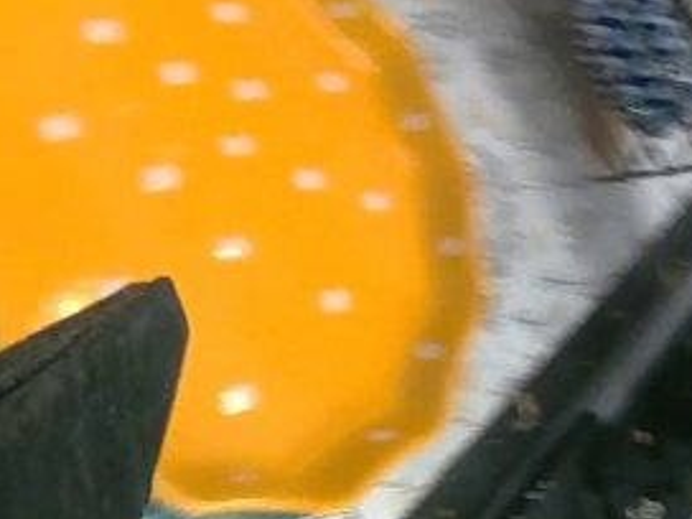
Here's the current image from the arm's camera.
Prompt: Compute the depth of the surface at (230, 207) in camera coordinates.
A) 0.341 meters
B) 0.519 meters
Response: A) 0.341 meters

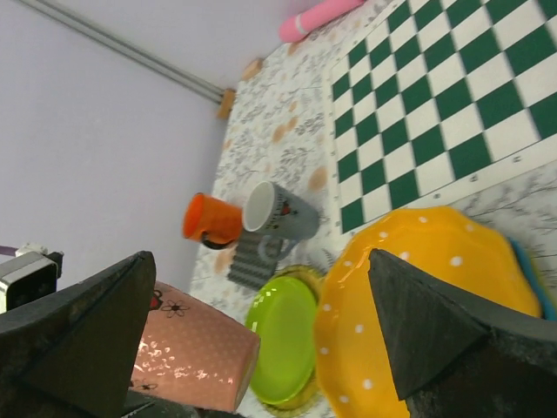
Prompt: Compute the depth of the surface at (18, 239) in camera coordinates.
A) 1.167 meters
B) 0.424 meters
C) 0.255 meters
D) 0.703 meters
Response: D) 0.703 meters

